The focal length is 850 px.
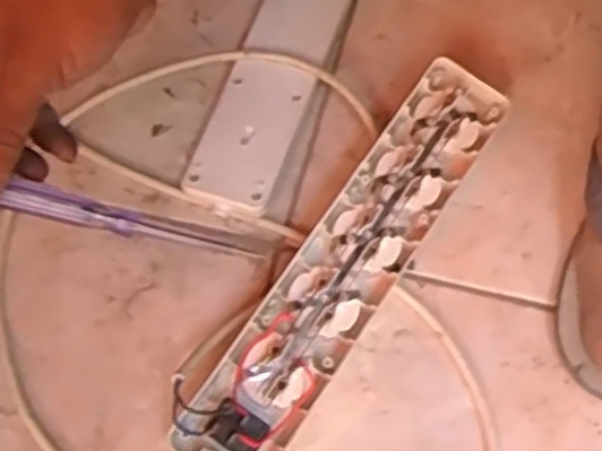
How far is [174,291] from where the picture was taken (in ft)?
1.685

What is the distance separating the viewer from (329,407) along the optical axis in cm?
48.4

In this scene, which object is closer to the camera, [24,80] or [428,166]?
[24,80]

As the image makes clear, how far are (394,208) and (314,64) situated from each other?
0.377 ft

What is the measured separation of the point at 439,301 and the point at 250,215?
0.124m

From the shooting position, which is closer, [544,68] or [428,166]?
[428,166]

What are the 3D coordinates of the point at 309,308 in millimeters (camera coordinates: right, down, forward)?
(5, 46, 476)

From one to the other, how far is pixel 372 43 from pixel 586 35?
0.146 meters

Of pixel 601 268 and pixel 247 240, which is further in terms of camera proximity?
pixel 247 240

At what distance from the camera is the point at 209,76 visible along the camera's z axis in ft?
1.862

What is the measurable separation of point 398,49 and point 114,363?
0.884 feet

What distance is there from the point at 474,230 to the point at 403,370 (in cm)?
9.7

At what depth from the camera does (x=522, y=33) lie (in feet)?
1.856

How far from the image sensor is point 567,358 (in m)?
0.478

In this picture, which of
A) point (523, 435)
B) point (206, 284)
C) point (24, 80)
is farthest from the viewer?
point (206, 284)

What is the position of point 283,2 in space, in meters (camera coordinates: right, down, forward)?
(-0.012, -0.148, 0.565)

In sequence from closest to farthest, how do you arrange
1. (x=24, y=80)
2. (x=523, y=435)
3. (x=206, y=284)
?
(x=24, y=80) → (x=523, y=435) → (x=206, y=284)

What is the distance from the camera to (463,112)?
1.672 ft

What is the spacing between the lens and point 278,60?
54.4cm

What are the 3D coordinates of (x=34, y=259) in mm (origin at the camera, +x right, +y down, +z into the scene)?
(-159, 20, 527)

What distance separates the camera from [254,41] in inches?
21.77

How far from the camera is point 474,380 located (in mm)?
479

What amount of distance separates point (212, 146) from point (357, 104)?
0.095 meters
